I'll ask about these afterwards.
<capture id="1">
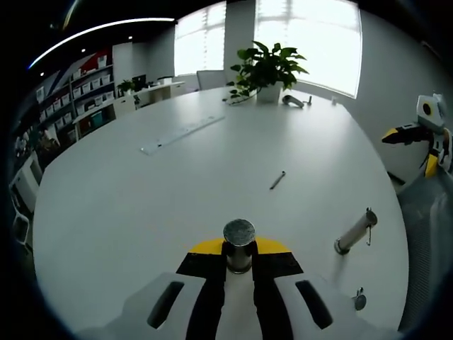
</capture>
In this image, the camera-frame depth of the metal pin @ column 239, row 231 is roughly 9.5 centimetres.
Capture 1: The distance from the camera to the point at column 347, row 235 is 13.2 centimetres.
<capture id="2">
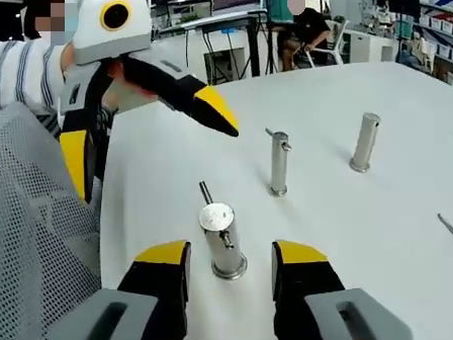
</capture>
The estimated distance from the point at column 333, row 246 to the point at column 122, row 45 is 25.2 centimetres.
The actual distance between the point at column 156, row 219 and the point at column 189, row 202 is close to 3.8 centimetres.
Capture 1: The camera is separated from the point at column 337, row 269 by 12.3 centimetres.
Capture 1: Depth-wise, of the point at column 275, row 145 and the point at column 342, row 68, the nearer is the point at column 275, row 145.
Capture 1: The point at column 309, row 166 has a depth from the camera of 28.7 centimetres.
